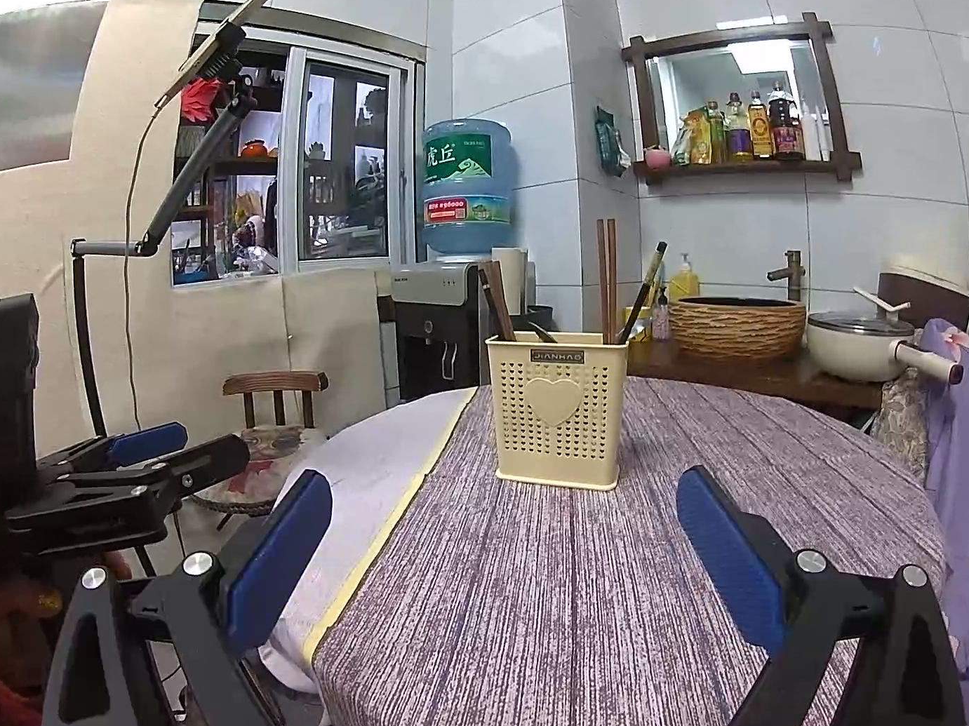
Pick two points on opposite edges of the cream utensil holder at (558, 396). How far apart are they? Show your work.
Physical size ≈ 12.9 cm
Edge pixels: (493, 405), (621, 413)
Size in pixels = √((621 − 493)² + (413 − 405)²) = 128 px
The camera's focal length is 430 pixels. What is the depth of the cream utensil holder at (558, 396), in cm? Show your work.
Distance = focal length × physical size / size in pixels = 430 × 12.9 / 128 = 43.3 cm
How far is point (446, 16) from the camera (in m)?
1.260
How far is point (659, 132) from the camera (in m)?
1.278
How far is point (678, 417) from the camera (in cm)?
61.6
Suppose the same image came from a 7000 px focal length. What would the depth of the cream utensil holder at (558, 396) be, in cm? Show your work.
Distance = focal length × physical size / size in pixels = 7000 × 12.9 / 128 = 705.5 cm
